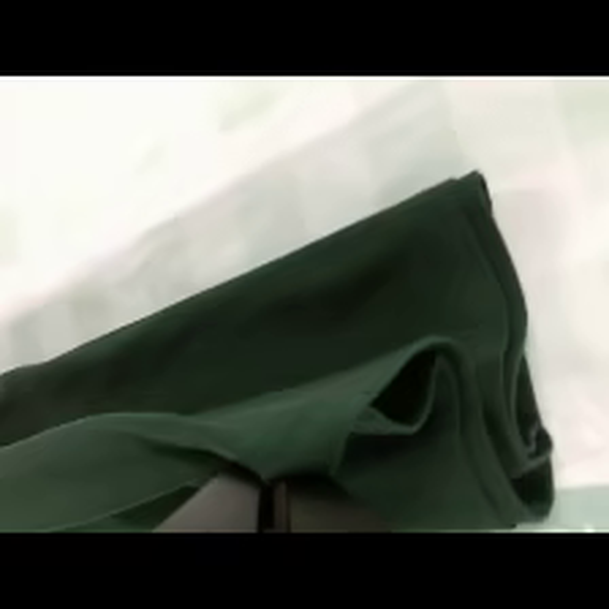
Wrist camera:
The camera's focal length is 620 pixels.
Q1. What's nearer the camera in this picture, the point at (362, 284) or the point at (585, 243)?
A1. the point at (585, 243)

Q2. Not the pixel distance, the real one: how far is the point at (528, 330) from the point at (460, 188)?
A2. ~0.06 m

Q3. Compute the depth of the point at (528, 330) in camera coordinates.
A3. ~0.24 m

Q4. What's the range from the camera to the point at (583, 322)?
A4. ~0.23 m

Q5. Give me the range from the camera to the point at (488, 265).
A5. ~0.25 m

